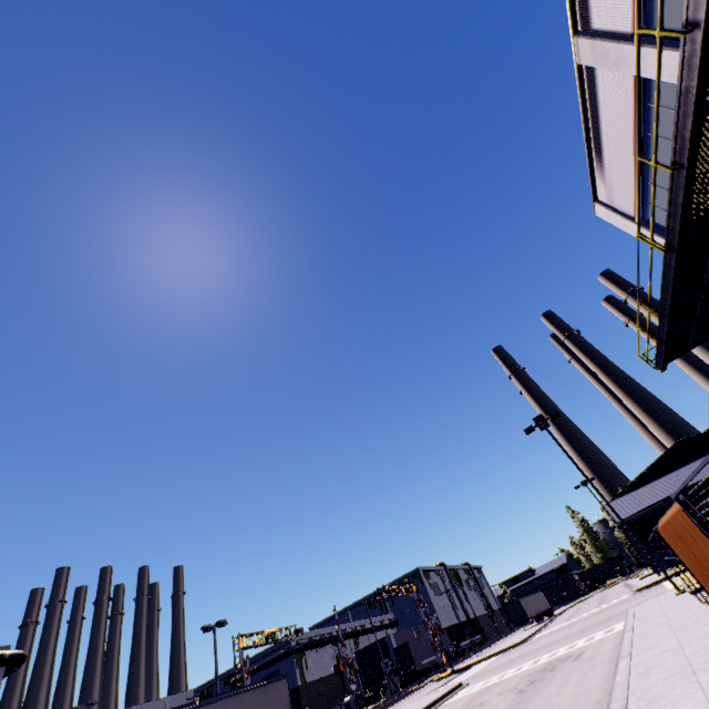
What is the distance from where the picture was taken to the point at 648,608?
16.7 meters

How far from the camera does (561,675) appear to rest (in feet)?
42.6

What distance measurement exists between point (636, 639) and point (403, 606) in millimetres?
76213

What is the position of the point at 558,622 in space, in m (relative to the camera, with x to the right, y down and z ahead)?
(24.05, 31.48, 41.72)

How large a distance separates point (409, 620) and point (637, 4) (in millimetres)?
89623

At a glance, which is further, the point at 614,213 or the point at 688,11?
the point at 614,213

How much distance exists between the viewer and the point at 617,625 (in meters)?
18.5

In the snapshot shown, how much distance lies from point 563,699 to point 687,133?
47.4 feet

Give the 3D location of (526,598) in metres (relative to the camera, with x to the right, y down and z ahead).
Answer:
(26.79, 37.98, 55.12)

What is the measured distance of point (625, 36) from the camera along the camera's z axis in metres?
10.9

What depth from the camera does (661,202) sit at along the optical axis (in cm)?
1452

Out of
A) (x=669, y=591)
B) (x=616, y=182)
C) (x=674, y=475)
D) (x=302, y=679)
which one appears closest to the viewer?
(x=616, y=182)

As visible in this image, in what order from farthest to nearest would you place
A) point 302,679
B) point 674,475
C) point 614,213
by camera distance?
point 302,679 > point 674,475 > point 614,213

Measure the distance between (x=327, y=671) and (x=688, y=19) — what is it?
7392 centimetres

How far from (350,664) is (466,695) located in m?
13.1

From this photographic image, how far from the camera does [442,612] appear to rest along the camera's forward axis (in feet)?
238

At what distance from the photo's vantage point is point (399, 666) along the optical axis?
148 feet

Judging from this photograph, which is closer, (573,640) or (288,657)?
(573,640)

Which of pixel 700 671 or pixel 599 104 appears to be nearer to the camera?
pixel 700 671

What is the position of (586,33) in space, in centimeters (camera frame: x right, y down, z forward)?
(784, -1083, 1197)

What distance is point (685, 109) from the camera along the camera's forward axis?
7121mm

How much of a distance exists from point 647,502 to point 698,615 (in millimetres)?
37995

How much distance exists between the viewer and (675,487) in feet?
128
